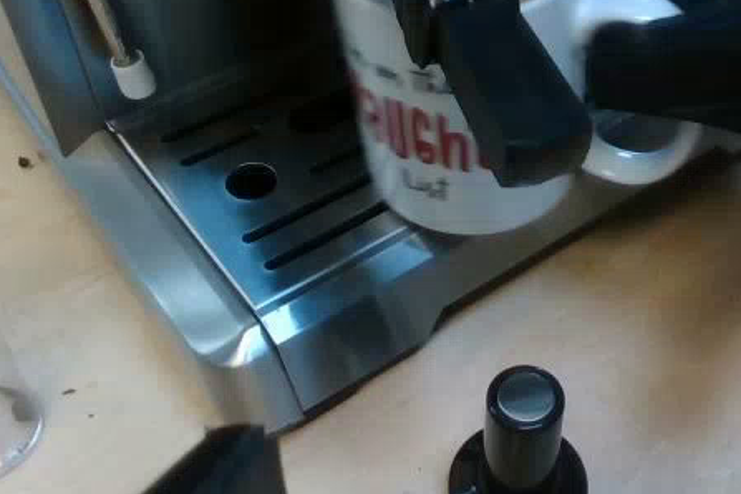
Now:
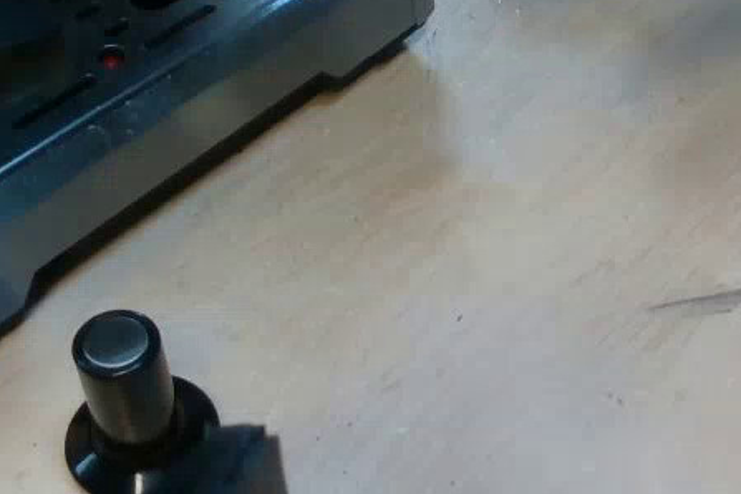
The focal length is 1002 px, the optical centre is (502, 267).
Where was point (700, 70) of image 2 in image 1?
out of view
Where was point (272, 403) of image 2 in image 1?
[634, 472]
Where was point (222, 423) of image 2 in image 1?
[590, 488]
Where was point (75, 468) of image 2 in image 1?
out of view
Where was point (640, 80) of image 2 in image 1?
out of view
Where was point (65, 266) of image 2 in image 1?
[457, 304]
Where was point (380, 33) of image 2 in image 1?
out of view
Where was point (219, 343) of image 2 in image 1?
[588, 403]
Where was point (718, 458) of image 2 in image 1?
out of view
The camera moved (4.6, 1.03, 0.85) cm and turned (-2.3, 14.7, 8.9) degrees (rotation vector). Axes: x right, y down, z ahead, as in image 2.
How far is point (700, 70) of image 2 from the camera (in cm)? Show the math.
Same point in image 1: out of view, so can't triangulate
Estimated depth ≈ 51.8 cm
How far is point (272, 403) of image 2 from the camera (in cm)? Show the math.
Same point in image 1: (634, 472)
Lens distortion: small
Without the rotation = (634, 472) rotated by (2.3, -14.7, -8.9) degrees = (403, 427)
Disparity in x = 403 − 272 = 131 px
Pixels from centre = 403 − 502 = -99 px
Depth = (focal length × move right − pixels from centre × move ahead) ÷ disparity = (1002 × 4.6 − (-99) × 0.85) ÷ 131 = (4609.2 − (-84.15)) ÷ 131 = 4693.35 ÷ 131 = 35.8 cm
